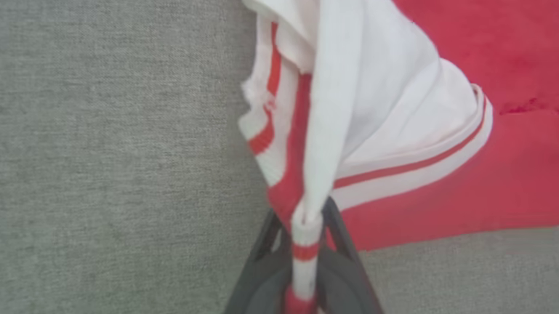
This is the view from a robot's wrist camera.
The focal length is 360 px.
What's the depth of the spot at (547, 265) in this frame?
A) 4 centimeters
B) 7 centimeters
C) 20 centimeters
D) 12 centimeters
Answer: C
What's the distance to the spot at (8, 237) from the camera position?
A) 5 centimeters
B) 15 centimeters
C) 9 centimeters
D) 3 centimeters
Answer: B
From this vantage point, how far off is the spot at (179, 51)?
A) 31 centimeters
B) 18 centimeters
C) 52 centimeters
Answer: B
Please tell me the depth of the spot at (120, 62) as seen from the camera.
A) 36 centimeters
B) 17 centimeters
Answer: B
